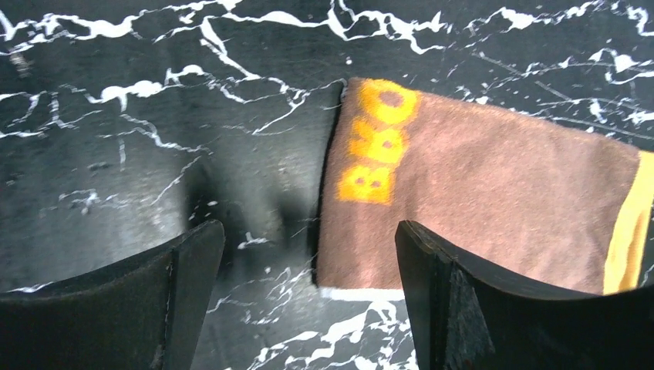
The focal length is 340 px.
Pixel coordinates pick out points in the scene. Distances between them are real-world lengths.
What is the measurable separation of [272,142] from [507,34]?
0.188 metres

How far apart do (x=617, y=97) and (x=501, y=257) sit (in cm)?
17.7

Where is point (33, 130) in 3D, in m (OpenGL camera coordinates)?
(-0.147, 0.029, -0.165)

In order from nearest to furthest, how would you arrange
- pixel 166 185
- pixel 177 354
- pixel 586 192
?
pixel 177 354 → pixel 166 185 → pixel 586 192

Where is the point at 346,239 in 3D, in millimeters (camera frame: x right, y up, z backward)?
(11, -30, -195)

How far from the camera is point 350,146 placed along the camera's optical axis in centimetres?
19.3

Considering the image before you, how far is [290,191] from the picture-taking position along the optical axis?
20.1cm

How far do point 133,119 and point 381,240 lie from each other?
0.154m

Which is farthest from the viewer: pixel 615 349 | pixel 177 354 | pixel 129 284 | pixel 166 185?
pixel 166 185

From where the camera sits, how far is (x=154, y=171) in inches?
7.11

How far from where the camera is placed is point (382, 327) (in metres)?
0.220

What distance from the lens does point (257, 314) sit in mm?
198

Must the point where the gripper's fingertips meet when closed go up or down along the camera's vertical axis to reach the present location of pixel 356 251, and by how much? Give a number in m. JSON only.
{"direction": "down", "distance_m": 0.020}

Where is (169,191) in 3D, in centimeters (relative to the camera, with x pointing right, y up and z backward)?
(-8.7, -0.2, -18.3)

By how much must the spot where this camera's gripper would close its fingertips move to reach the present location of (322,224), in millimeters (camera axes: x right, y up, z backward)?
(5, -4, -48)

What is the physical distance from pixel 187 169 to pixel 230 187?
0.025 m

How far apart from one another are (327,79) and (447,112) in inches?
3.02

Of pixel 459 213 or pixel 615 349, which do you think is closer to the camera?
pixel 615 349

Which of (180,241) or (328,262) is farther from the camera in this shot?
(328,262)

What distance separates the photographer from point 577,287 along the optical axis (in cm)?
24.4

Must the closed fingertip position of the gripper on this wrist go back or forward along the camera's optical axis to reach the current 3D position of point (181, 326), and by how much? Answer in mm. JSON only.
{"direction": "back", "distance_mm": 44}

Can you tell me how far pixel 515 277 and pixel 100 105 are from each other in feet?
0.653

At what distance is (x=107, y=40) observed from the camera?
0.566ft

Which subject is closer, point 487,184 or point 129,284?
point 129,284

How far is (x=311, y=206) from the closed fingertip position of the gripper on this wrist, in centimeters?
5.6

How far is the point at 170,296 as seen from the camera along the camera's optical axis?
98 millimetres

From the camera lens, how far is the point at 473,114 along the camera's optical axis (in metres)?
0.210
